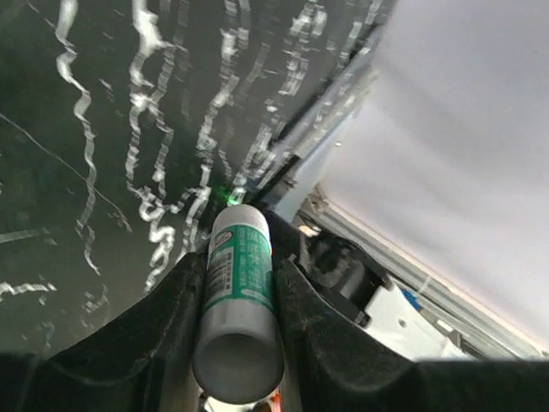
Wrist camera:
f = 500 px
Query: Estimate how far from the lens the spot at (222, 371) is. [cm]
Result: 10.5 centimeters
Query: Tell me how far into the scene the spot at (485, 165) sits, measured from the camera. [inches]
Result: 26.4 inches
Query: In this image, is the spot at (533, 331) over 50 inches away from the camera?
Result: No
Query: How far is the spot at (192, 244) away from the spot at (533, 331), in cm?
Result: 65.7 centimeters
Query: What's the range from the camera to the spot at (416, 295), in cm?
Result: 85.8 centimeters
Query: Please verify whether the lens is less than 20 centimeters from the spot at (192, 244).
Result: No
